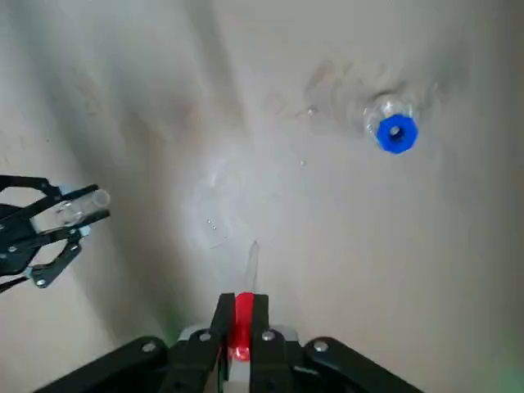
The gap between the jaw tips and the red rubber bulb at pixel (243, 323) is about 0.7 inches.
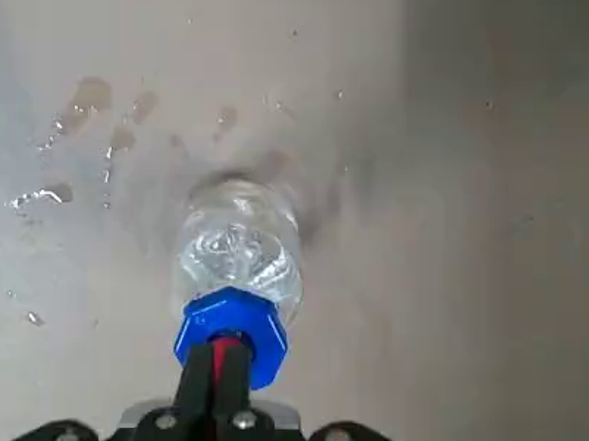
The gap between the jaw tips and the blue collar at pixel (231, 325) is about 0.8 inches.
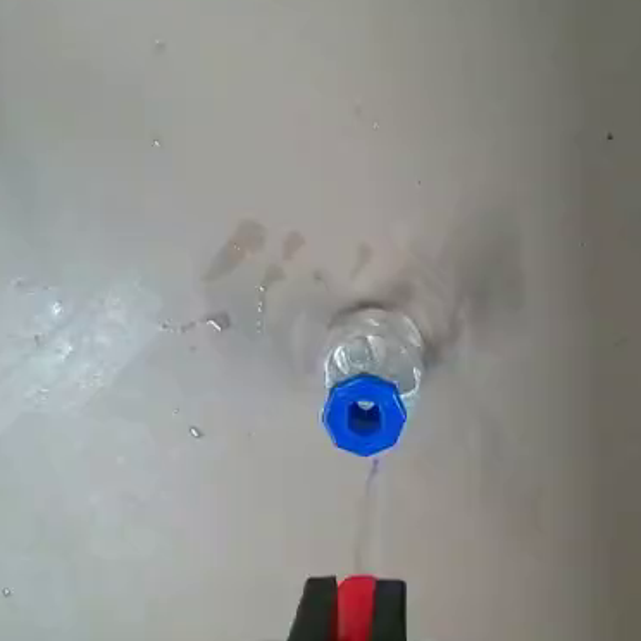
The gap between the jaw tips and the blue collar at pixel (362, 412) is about 5.7 inches.
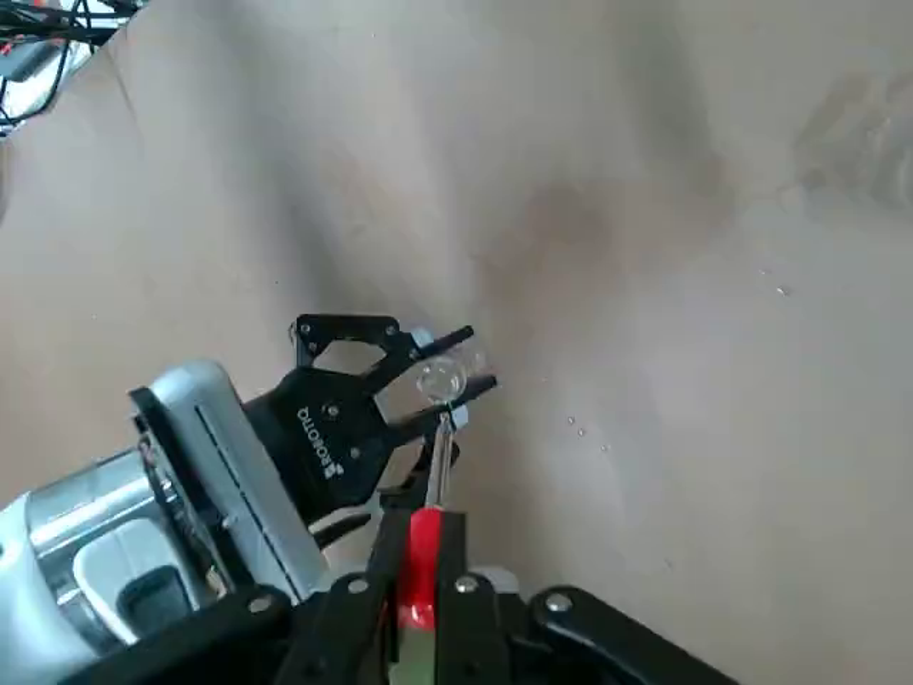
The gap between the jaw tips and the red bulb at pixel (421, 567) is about 1.0 inches.
